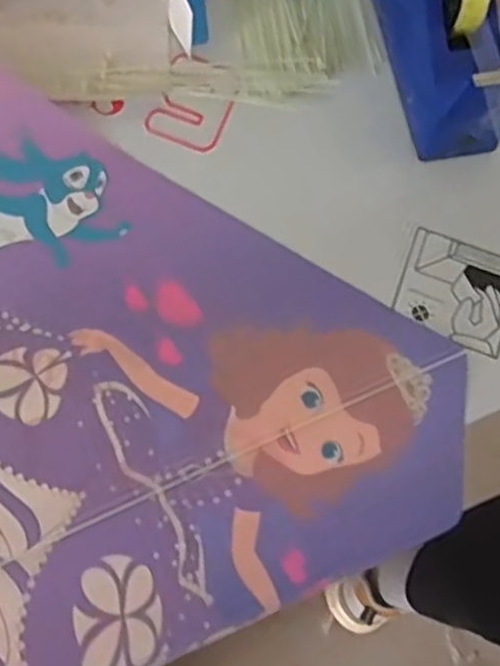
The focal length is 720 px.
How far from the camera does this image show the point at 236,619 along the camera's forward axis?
51.6cm

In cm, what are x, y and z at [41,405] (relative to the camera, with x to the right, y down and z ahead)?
(-16.4, 5.7, 55.8)

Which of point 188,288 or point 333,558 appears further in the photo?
point 188,288

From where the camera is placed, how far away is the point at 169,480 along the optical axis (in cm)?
54.1

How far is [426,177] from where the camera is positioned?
2.093 feet

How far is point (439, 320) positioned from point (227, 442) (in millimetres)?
201

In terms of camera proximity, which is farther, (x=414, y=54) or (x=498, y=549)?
(x=498, y=549)

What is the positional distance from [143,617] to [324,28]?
537 mm

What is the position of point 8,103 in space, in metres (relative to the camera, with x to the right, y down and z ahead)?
(-0.215, -0.203, 0.633)

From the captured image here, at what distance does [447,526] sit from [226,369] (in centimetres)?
20.4

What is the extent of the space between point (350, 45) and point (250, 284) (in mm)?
260

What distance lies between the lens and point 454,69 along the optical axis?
1.910 feet

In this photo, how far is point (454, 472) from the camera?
55.9 centimetres

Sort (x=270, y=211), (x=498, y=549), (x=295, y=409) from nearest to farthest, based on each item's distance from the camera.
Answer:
1. (x=295, y=409)
2. (x=270, y=211)
3. (x=498, y=549)

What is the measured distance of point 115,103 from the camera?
65.1 centimetres

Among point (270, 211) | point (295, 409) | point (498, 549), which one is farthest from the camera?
point (498, 549)

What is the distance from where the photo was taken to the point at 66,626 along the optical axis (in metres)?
0.504

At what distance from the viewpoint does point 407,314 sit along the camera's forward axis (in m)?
0.600

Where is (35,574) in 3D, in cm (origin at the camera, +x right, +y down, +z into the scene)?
(-15.6, 17.6, 51.1)

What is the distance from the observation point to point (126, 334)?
58.1 centimetres

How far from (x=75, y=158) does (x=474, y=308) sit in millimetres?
364

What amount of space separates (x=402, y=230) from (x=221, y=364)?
0.634 ft
